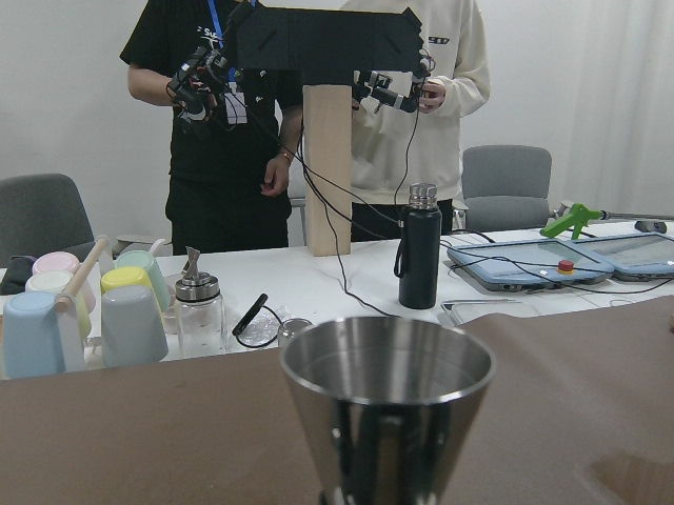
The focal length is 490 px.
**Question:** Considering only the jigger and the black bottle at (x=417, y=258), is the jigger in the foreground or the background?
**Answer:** The foreground.

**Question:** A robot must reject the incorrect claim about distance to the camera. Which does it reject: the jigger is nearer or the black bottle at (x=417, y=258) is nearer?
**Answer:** The black bottle is nearer.

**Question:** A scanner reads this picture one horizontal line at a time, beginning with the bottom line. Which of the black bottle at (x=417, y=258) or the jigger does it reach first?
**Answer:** The jigger.

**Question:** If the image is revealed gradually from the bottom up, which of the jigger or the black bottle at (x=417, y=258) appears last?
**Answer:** The black bottle.

